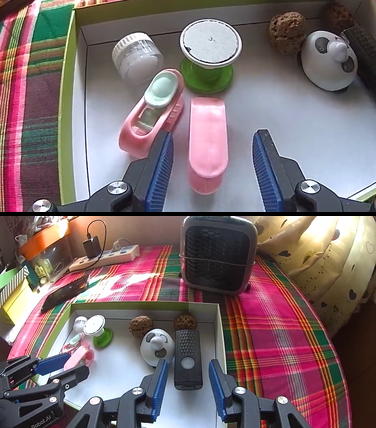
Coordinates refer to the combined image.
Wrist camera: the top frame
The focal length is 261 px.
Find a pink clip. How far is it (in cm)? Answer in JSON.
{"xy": [206, 143], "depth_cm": 11.5}
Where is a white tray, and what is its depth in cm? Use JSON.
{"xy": [318, 135], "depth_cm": 14.9}
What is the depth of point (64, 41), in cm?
17.2
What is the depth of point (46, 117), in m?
0.138
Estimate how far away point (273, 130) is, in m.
0.149
